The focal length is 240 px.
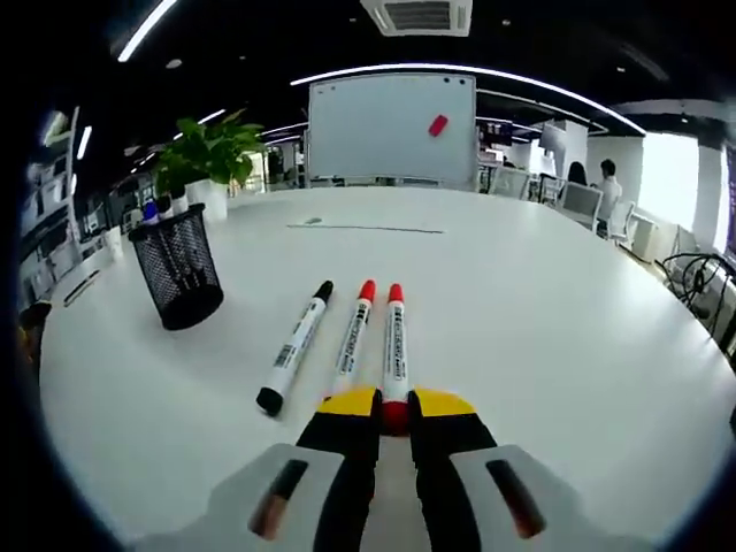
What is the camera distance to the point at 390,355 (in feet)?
0.457

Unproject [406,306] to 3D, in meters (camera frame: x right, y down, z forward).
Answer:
(0.018, 0.021, 0.204)

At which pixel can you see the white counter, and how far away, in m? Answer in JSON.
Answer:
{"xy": [552, 335], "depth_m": 0.160}

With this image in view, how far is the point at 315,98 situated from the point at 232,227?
1055mm

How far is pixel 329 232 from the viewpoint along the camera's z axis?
38.8 cm

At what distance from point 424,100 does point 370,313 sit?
1200 millimetres

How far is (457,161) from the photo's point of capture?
3.447 feet

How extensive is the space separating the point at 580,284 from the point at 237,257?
474mm

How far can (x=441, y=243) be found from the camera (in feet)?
1.124

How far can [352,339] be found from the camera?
0.487 ft

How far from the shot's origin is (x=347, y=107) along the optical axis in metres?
1.033

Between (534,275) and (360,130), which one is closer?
(534,275)

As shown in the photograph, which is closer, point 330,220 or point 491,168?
point 330,220

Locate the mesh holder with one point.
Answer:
(178, 276)

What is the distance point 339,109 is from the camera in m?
1.045

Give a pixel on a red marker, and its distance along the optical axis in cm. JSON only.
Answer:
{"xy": [396, 345], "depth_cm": 14.7}

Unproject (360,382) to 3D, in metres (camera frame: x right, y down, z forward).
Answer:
(-0.015, 0.060, 0.135)

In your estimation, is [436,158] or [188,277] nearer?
[188,277]

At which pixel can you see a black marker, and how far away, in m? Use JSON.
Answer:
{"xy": [294, 347], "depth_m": 0.140}

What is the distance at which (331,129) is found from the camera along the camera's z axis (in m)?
1.106

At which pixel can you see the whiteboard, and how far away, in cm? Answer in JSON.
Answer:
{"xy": [391, 127], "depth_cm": 104.4}

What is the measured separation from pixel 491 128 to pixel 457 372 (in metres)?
3.328
